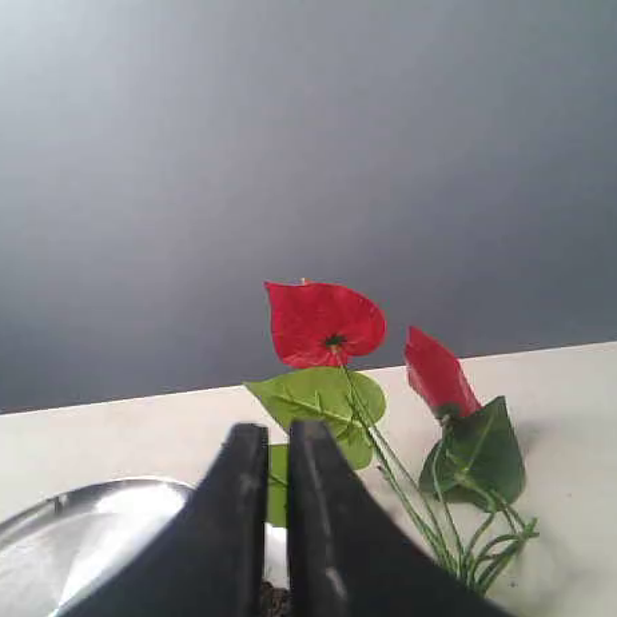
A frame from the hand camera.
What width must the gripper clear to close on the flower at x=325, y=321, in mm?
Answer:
I'd estimate 94 millimetres.
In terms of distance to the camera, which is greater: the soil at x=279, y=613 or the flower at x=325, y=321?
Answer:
That's the flower.
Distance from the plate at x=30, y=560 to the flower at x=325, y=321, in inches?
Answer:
They're about 12.2 inches apart.
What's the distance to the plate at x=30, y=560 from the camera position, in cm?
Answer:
I'd say 54.2 centimetres.
